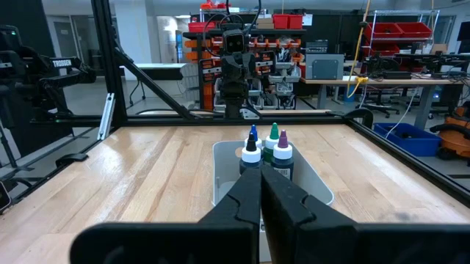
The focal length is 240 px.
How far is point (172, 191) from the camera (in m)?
0.418
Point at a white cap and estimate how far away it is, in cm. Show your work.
Pixel: (283, 153)
Edge pixels: (273, 151), (291, 152)
Size in pixels = √((291 - 273)² + (152 - 151)²) = 18 px
Physical size ≈ 2.8 cm
Depth = focal length × physical size / size in pixels = 240 × 2.8 / 18 = 37.3 cm
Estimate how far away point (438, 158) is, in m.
2.366
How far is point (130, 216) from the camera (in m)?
0.354
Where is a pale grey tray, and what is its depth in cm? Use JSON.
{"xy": [305, 178], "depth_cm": 34.3}
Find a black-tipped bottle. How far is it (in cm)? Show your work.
Pixel: (250, 161)
Edge pixels: (241, 154), (260, 154)
Size in pixels = 260 - 241 = 19 px
Physical size ≈ 2.7 cm
Depth = focal length × physical size / size in pixels = 240 × 2.7 / 19 = 34.1 cm
